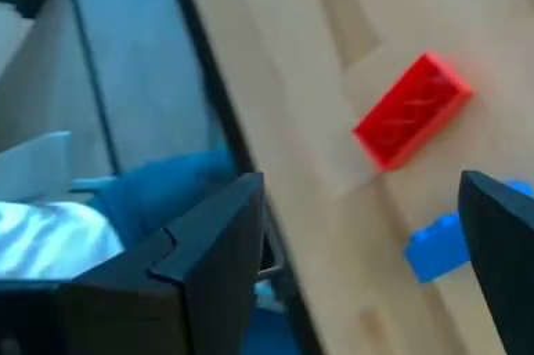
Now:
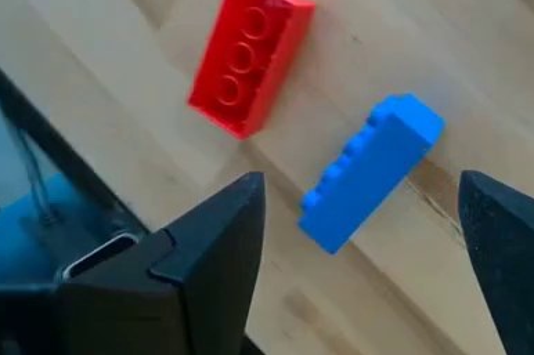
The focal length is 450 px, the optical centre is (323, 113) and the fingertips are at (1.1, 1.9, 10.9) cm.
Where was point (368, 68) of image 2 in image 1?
[500, 151]
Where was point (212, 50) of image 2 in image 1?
[386, 101]
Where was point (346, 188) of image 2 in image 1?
[451, 237]
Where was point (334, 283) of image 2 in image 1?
[405, 308]
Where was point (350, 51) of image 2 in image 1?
[490, 134]
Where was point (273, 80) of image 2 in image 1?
[423, 136]
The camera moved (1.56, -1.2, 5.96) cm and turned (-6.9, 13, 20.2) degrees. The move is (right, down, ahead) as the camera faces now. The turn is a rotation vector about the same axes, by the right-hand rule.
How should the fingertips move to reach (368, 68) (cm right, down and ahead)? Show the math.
Same point in image 1: (500, 151)
Lens distortion: small
Without the rotation = (500, 151) rotated by (6.9, -13, -20.2) degrees = (385, 54)
Shift in x = 385 - 368 = 17 px
Pixels from centre = 385 - 323 = 62 px
Depth = (focal length * move right - pixels from centre * move ahead) / shift = (450 * 1.56 - 62 * 5.96) / 17 = (702 - 369.52) / 17 = 332.48 / 17 = 19.6 cm
Right of the camera = (x - centre x) * depth / focal length = (368 - 323) * 19.6 / 450 = 2.0 cm
Down from the camera = (y - centre y) * depth / focal length = (68 - 113) * 19.6 / 450 = -2.0 cm
From the fingertips = (right, down, depth) - fingertips = (2.0, -2.0, 19.6) - (1.1, 1.9, 10.9) = (0.9, -3.9, 8.7) cm
If I closed now, would that point be between the fingertips? no
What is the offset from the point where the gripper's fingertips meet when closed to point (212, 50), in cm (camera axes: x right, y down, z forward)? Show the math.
Same point in image 1: (386, 101)
Lens distortion: small
Without the rotation = (386, 101) rotated by (6.9, -13, -20.2) degrees = (268, 44)
Shift in x = 268 - 212 = 56 px
Pixels from centre = 268 - 323 = -55 px
Depth = (focal length * move right - pixels from centre * move ahead) / shift = (450 * 1.56 - (-55) * 5.96) / 56 = (702 - (-327.8)) / 56 = 1029.8 / 56 = 18.4 cm
Right of the camera = (x - centre x) * depth / focal length = (212 - 323) * 18.4 / 450 = -4.5 cm
Down from the camera = (y - centre y) * depth / focal length = (50 - 113) * 18.4 / 450 = -2.6 cm
From the fingertips = (right, down, depth) - fingertips = (-4.5, -2.6, 18.4) - (1.1, 1.9, 10.9) = (-5.6, -4.5, 7.5) cm
If I closed now, would that point be between the fingertips? no
